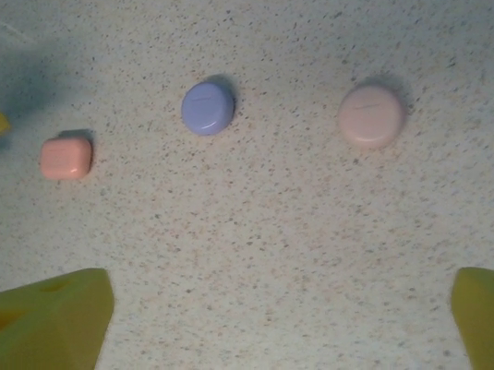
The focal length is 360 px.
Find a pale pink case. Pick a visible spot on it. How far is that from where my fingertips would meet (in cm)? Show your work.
Where the fingertips would meet: at (280, 286), depth ≈ 9.3 cm
Pale pink case: at (66, 157), depth ≈ 36.7 cm
Forward = object depth - fingertip depth = 36.7 - 9.3 = 27.4 cm
Right of the fingertips ≈ -21.5 cm
Down from the fingertips ≈ -2.9 cm
Straight-line distance = √(forward² + right² + down²) = √(27.4² + (-21.5)² + (-2.9)²) = 34.9 cm
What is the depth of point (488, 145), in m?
0.252
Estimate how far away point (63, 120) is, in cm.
40.3
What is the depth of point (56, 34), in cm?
43.3
